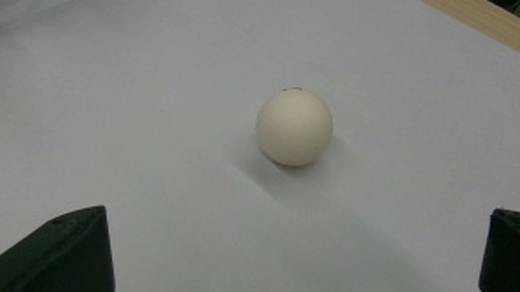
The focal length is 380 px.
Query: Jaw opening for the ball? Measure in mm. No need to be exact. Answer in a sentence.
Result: The ball measures 39 mm across.
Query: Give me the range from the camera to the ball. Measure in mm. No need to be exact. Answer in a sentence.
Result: The image puts the ball at a depth of 186 mm.
